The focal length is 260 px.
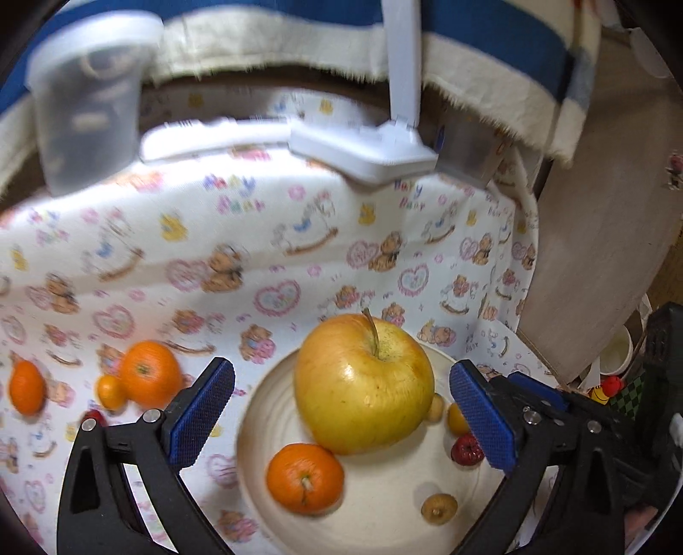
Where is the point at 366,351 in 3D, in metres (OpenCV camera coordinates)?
(0.014, 0.036, 0.138)

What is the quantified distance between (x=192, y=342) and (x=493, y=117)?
298 mm

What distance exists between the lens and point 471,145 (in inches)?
8.62

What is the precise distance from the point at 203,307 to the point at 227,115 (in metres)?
0.173

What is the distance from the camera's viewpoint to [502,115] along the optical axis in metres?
0.145

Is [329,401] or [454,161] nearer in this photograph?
[329,401]

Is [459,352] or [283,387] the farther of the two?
[459,352]

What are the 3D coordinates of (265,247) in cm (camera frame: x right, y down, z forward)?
(-4.9, -2.5, 16.6)

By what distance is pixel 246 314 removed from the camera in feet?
0.625

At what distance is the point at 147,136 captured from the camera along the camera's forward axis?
126 millimetres

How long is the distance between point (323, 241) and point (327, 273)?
0.097 feet

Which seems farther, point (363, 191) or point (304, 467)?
point (363, 191)

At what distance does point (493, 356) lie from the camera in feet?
0.960

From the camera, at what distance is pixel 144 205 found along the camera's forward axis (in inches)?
4.40

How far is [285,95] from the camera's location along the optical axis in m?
0.199

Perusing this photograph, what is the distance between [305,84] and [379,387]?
270 mm

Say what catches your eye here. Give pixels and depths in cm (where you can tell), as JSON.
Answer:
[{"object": "small brown fruit", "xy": [439, 508]}, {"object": "clear tub", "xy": [86, 103]}, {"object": "cream plate", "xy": [256, 431], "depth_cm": 14.5}, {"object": "red berry", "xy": [468, 448], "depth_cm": 14.7}, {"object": "big yellow apple", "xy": [363, 384], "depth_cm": 12.1}, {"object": "large mandarin", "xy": [150, 378], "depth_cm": 13.2}]

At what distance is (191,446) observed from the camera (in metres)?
0.065
